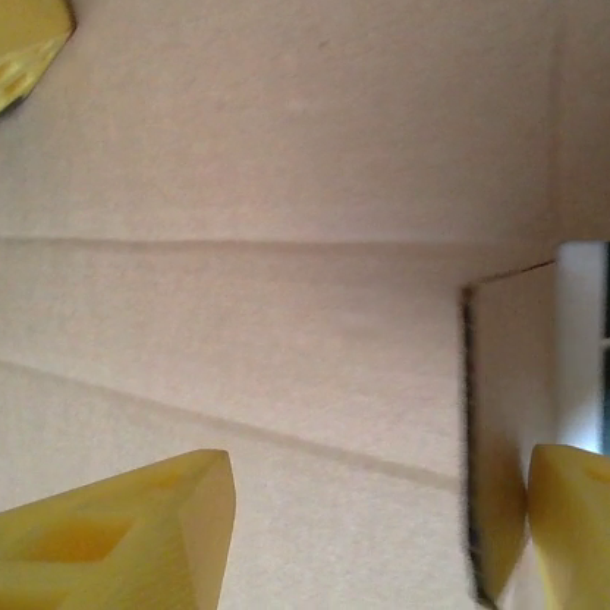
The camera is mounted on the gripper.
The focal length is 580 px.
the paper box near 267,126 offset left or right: 1 inch left
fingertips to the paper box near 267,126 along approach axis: 3 inches
